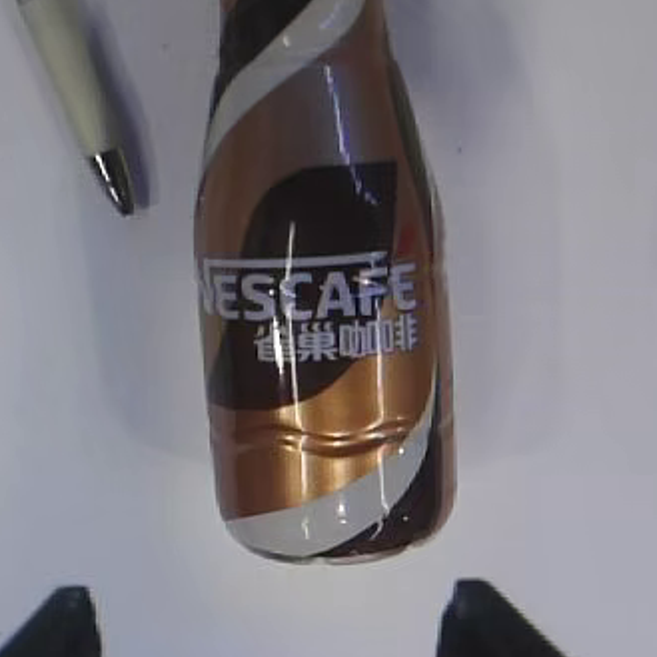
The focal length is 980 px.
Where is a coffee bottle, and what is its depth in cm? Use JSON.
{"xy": [320, 284], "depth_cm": 20.0}
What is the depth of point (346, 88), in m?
0.200
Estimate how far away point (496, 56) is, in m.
0.242
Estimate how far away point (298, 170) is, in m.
0.199
